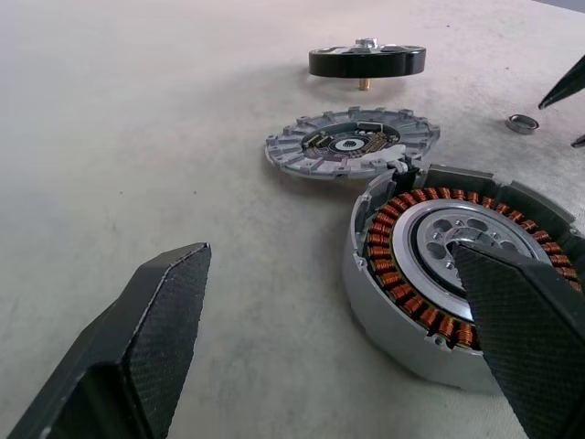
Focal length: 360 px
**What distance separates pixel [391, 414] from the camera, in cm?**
about 9.4 cm

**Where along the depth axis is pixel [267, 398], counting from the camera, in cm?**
about 9.7 cm

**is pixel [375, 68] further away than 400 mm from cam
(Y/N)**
N

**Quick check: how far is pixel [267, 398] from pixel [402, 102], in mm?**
about 193 mm

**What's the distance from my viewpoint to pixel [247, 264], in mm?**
about 130 mm

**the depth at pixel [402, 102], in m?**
about 0.225 m

